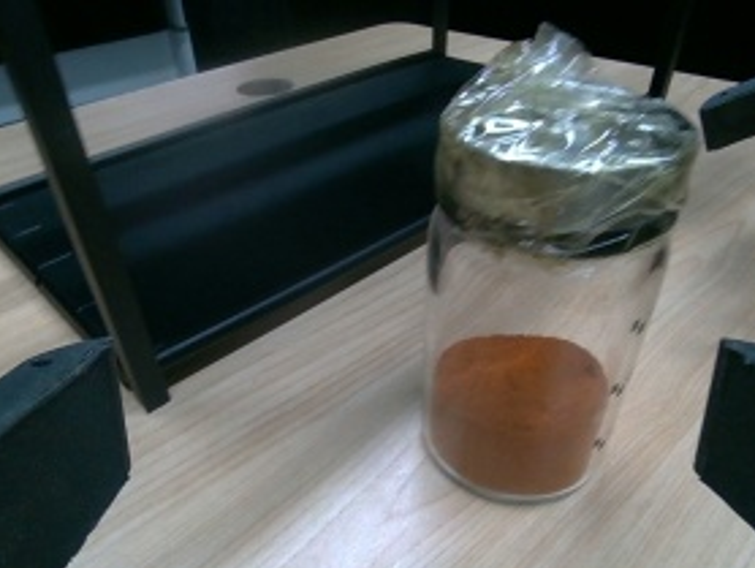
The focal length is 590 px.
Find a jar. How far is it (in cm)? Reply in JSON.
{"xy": [544, 273], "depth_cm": 16.5}
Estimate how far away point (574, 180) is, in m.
0.15
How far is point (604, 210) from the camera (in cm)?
15.3
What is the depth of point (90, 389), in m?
0.08
